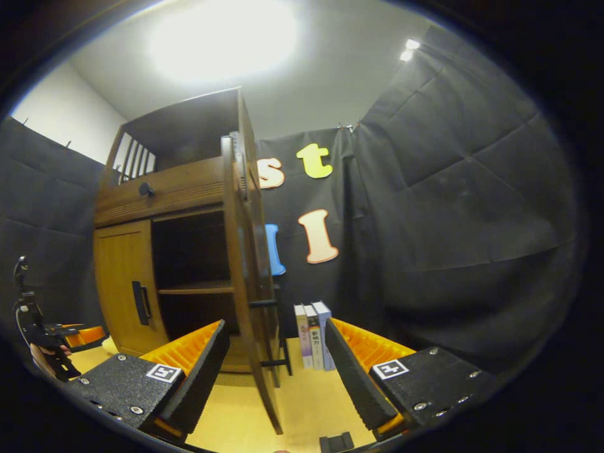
**If I'm looking through this camera, how far away is pixel (x=157, y=279)?**
about 41.8 cm

**What depth would a depth sensor at the camera report for pixel (x=264, y=172)?**
about 115.5 cm

**Pixel (x=368, y=146) vs pixel (x=181, y=138): is the first one nearer the camera?**
no

